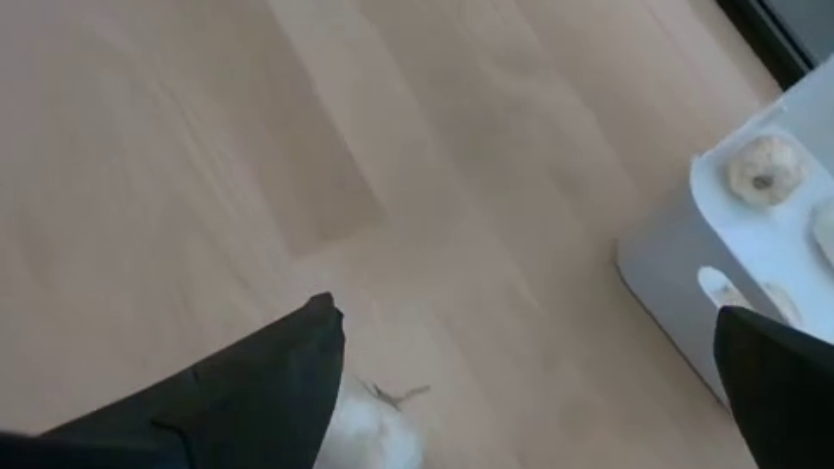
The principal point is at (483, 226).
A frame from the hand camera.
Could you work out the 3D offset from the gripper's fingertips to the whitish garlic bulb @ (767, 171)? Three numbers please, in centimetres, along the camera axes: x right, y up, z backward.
14.2, 5.0, -19.3
